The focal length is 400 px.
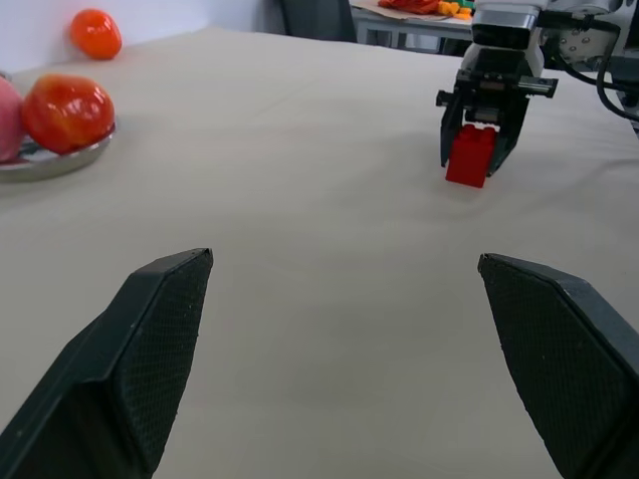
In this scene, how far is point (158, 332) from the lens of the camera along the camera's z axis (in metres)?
0.068

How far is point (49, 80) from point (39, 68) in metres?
0.336

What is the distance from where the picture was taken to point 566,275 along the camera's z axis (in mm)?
77

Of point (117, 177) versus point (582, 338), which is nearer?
point (582, 338)

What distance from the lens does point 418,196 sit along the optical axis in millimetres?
313

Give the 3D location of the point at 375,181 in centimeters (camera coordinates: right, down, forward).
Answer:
(4.6, -4.9, 33.1)

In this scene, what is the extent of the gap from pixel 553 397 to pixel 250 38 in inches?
37.57

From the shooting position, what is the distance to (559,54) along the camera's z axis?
0.347 metres

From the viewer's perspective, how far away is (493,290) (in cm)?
9.6

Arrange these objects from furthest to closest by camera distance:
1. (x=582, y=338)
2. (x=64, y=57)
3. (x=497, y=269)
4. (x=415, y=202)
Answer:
(x=64, y=57), (x=415, y=202), (x=497, y=269), (x=582, y=338)

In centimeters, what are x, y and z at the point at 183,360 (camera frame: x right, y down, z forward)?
(-2.8, 2.5, 8.0)

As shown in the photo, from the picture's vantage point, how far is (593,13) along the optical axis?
1.022ft

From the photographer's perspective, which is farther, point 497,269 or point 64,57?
point 64,57

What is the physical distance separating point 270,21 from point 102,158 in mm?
788

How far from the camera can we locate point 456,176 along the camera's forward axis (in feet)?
1.089

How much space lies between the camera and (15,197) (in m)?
0.301

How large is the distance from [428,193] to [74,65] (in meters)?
0.602

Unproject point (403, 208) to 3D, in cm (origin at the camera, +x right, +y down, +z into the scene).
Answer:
(6.3, -2.3, 29.7)

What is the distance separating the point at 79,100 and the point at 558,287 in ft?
1.265

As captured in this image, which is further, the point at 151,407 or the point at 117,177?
the point at 117,177

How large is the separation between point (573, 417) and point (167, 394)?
0.233ft

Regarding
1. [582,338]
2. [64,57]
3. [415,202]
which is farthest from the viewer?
[64,57]

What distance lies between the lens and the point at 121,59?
662 millimetres
